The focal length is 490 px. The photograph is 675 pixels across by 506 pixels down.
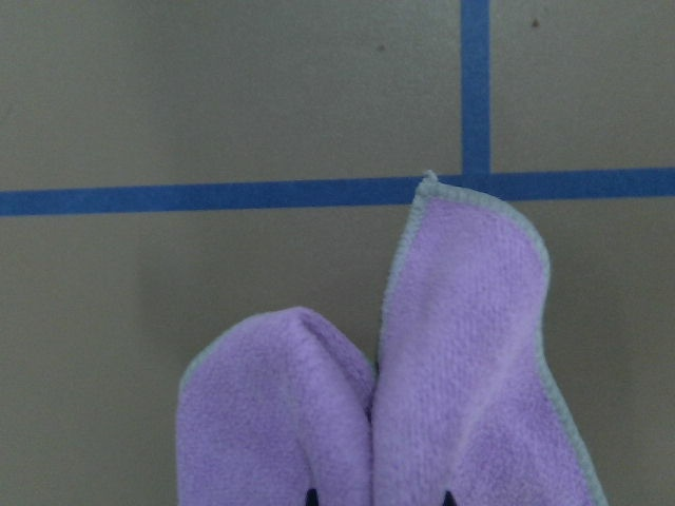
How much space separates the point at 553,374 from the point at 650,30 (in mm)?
126

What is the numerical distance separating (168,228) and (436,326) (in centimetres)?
10.8

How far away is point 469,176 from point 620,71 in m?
0.063

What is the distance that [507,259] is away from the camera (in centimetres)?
16.1

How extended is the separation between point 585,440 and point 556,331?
0.134 ft

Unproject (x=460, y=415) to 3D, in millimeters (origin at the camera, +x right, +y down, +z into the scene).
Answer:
(37, 50, 147)

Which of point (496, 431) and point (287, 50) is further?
point (287, 50)

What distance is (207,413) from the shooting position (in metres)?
0.167

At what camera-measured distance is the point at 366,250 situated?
0.181 meters

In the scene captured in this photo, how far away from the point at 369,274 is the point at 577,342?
0.078 meters

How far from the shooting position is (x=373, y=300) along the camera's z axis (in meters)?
0.181

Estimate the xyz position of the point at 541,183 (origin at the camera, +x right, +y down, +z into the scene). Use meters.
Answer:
(0.072, -0.024, 0.174)

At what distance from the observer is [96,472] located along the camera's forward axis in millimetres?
196

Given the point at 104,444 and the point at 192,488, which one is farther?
the point at 104,444

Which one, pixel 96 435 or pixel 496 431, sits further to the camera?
pixel 96 435

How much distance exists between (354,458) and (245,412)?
0.133 feet

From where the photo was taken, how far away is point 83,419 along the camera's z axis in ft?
0.642

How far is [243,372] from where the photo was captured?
16.5 centimetres

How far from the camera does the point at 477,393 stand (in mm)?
151

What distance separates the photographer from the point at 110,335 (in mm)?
193

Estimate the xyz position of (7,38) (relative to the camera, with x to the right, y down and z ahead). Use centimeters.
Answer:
(-13.1, -8.5, 19.2)
